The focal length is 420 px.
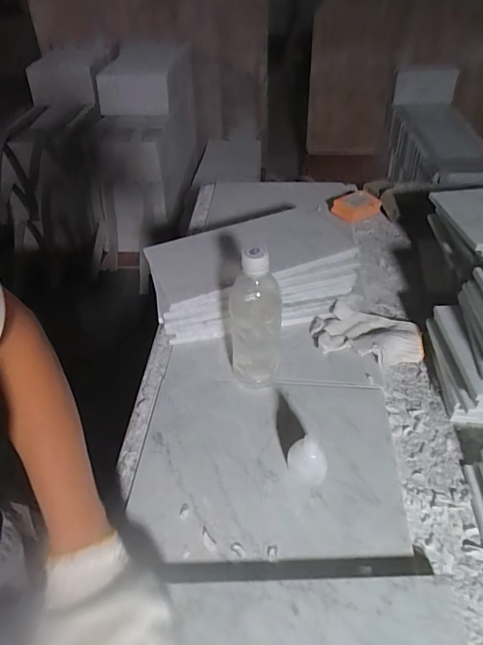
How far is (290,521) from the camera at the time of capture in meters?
0.449

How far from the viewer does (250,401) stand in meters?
0.561

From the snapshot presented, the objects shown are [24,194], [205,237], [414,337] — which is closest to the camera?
[414,337]

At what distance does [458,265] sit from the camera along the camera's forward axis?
655mm

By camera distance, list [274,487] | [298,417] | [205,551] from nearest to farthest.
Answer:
[205,551], [274,487], [298,417]

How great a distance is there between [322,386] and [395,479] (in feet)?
0.482

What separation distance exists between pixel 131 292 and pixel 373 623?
5.737 ft

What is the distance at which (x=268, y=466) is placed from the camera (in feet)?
1.612

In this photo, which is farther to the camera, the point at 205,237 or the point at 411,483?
the point at 205,237

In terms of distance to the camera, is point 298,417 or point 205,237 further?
point 205,237

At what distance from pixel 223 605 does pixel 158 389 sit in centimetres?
28.1

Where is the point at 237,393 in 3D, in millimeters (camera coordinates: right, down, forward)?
(-6, 98, 571)

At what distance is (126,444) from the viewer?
0.534 m

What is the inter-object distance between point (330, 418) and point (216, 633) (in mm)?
263

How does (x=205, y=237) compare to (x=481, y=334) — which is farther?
(x=205, y=237)

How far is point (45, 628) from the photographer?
33.6cm

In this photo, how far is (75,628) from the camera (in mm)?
331

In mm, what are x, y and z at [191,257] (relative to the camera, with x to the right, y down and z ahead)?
(-77, -102, 646)

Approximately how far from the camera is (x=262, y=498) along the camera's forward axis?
18.25 inches

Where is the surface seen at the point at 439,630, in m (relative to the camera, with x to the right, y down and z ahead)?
(0.171, 0.267, 0.361)

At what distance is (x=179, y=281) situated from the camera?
1.989 ft

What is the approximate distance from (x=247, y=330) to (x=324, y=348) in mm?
166

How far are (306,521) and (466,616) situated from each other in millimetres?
165
